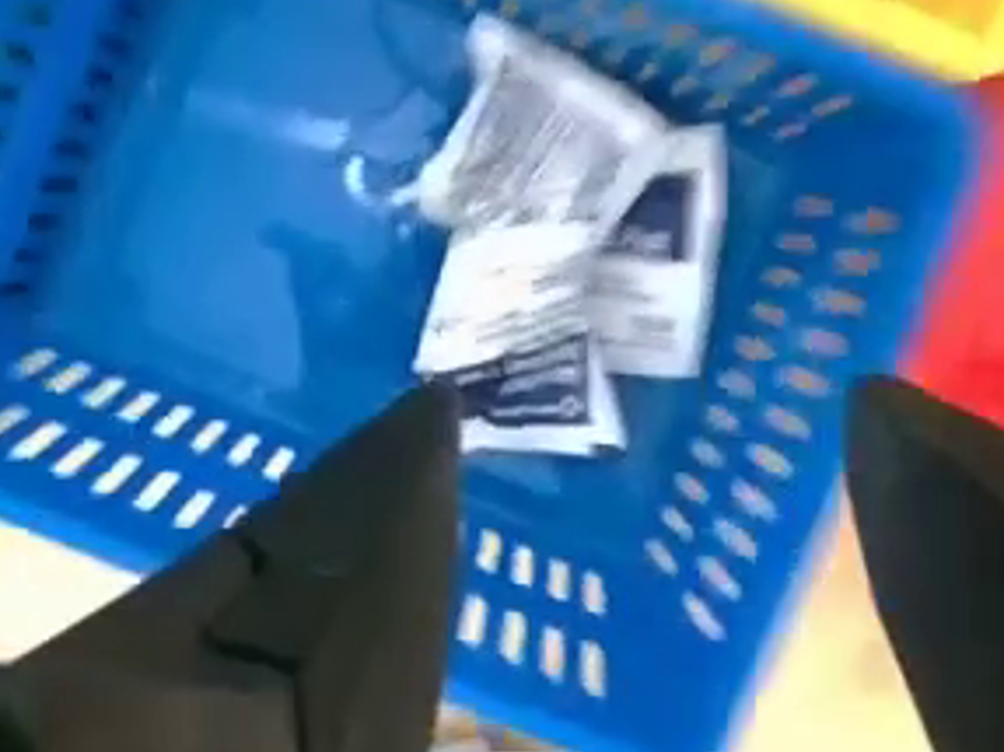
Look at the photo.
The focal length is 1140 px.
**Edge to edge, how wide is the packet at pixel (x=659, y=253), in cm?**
2.0 cm

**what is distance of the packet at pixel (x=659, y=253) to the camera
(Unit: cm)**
20.8 cm

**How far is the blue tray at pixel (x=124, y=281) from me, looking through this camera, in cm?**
21.3 cm

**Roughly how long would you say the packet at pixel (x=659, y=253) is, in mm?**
46 mm

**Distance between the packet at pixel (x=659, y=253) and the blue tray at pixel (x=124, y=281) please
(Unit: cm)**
10.1 cm

